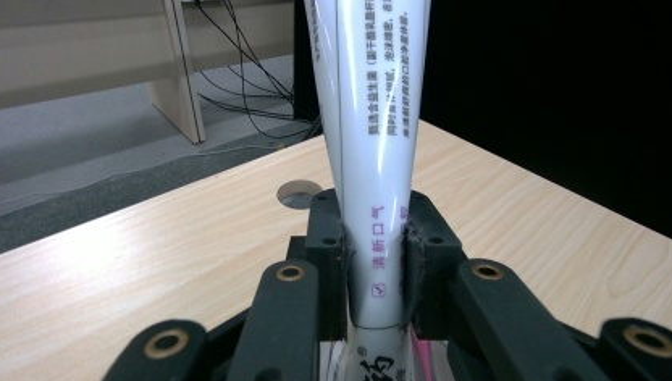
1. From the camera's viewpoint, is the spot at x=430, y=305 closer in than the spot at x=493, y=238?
Yes.
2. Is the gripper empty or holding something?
Holding something
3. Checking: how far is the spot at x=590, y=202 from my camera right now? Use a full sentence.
Seen from the camera, the spot at x=590, y=202 lies at a depth of 38.6 centimetres.
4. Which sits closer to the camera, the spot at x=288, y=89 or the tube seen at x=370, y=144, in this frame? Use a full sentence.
For the spot at x=288, y=89 versus the tube seen at x=370, y=144, closer to the camera is the tube seen at x=370, y=144.
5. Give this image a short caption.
Gripper grasping a white tube
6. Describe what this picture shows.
A dark robotic gripper holds a shiny white tube with Chinese writing above a light wooden table, with black cables hanging in the background.
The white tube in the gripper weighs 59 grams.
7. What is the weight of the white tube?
59 grams
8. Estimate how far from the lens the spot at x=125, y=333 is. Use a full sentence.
From the look of it, the spot at x=125, y=333 is 23.7 centimetres from the camera.
